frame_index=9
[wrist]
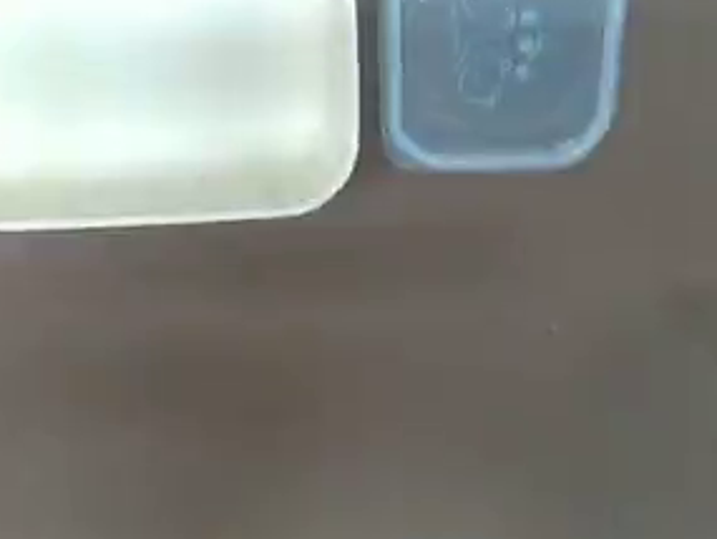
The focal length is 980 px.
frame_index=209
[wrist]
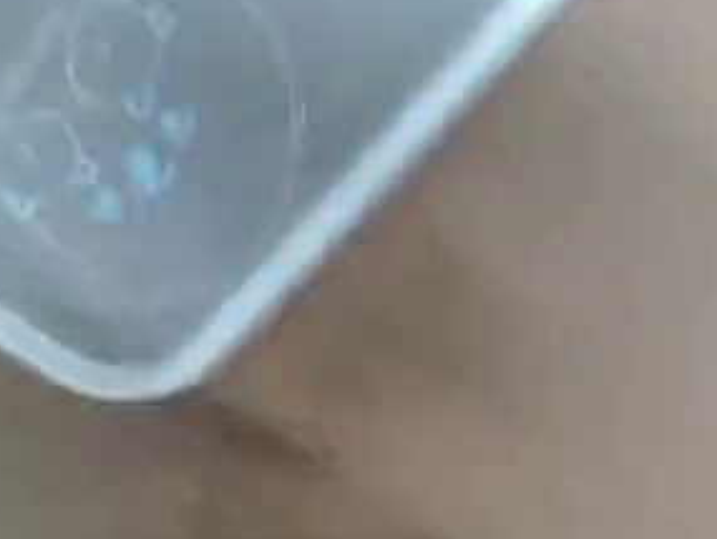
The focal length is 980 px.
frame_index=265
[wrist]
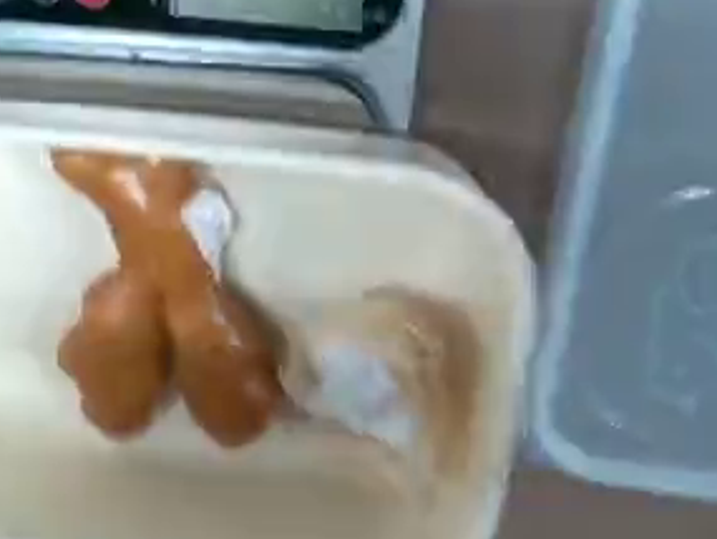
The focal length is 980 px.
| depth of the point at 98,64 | 11.1 inches. |
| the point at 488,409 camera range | 9.3 inches. |
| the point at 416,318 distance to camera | 10.6 inches. |
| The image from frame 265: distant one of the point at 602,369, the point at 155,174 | The point at 602,369. |
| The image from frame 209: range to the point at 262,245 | 9.1 inches. |
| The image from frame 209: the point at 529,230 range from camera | 9.1 inches. |
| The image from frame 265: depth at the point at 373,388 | 10.7 inches. |
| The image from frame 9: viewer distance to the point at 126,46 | 16.8 inches. |
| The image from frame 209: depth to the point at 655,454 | 10.3 inches. |
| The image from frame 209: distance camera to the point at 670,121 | 8.7 inches. |
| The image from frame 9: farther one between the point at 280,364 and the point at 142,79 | The point at 280,364. |
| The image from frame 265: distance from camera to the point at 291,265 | 10.8 inches. |
